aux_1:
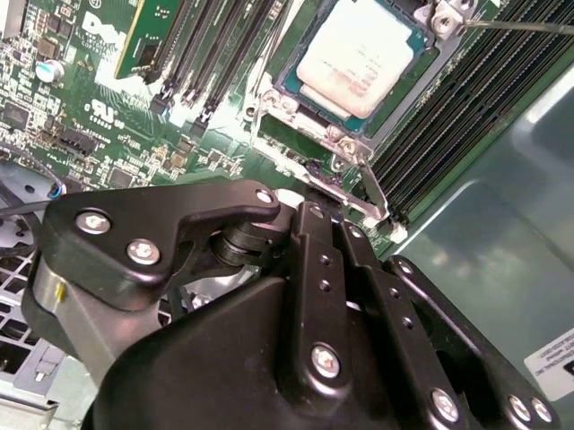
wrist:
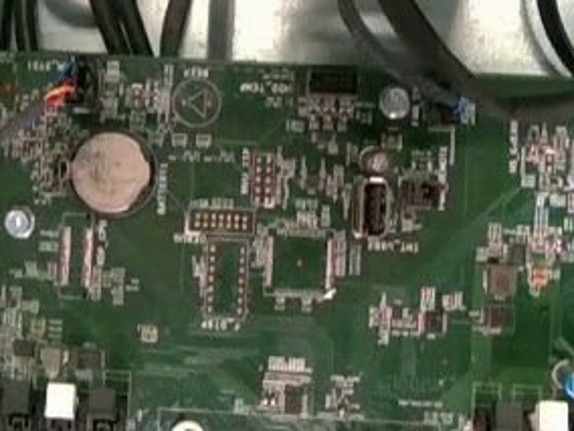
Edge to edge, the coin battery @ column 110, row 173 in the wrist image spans 0.8 inches.
